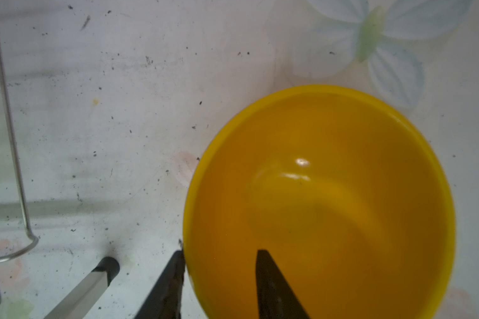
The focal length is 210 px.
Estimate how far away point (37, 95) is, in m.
0.154
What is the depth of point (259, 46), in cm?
14.0
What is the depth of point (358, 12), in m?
0.133
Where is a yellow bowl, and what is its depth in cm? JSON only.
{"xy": [319, 182], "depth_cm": 12.5}
